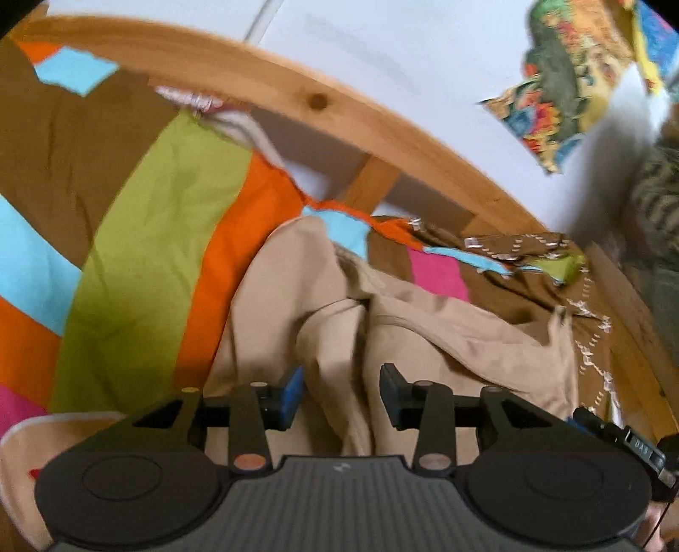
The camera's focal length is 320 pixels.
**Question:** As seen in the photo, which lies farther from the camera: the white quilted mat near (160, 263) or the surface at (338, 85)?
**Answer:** White quilted mat not found

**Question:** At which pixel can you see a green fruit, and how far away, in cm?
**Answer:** Green fruit not found

**Question:** Find the colourful patchwork cover. Give the pixel, then the depth in cm.
**Answer:** (140, 204), 16.5 cm

**Question:** What's the depth to the surface at (573, 294) (cm)? Number only.
**Answer:** 41.3

